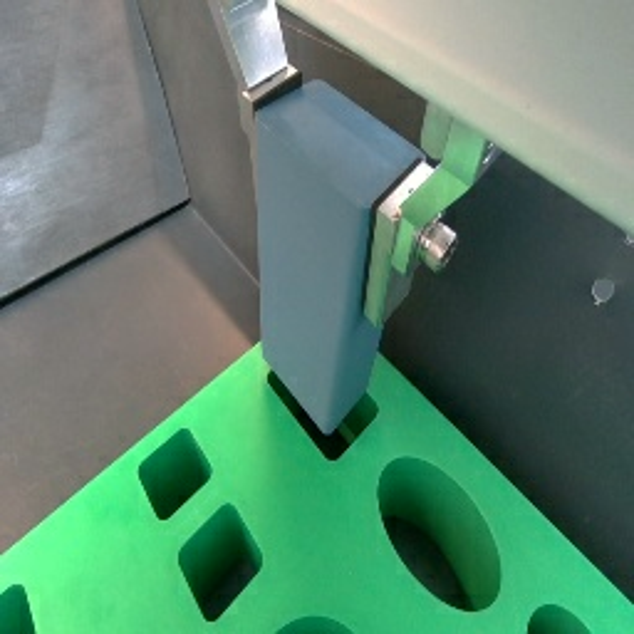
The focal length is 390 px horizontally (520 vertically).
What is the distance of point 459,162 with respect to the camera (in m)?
0.10

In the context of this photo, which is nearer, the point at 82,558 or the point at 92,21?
the point at 82,558

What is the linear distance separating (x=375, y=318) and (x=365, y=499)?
0.230ft

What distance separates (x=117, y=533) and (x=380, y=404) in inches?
5.01

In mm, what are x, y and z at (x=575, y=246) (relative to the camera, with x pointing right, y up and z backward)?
(108, 22, -156)

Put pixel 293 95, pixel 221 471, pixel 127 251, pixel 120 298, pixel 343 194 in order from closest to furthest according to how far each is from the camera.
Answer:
pixel 343 194
pixel 293 95
pixel 221 471
pixel 120 298
pixel 127 251

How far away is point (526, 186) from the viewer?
0.16 m

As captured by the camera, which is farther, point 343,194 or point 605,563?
point 605,563

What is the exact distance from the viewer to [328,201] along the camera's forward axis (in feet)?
0.38

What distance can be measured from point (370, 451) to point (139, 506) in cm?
10.5

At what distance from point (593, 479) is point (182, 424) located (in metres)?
0.19

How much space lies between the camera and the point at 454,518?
0.18 metres

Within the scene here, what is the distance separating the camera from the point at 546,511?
18.5 cm

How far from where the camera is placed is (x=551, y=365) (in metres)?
0.17

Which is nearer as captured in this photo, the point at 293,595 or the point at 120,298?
the point at 293,595

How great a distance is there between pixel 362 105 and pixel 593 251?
0.407ft

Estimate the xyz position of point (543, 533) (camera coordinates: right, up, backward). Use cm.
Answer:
(9.9, -6.9, -16.2)

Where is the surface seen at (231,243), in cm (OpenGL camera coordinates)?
(-6.9, 4.8, -34.2)

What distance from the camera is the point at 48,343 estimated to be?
0.936ft

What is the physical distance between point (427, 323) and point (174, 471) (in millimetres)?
148

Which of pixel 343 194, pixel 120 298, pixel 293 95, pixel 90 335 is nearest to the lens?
pixel 343 194

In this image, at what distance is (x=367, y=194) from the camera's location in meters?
0.11

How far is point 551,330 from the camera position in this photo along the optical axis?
0.555ft
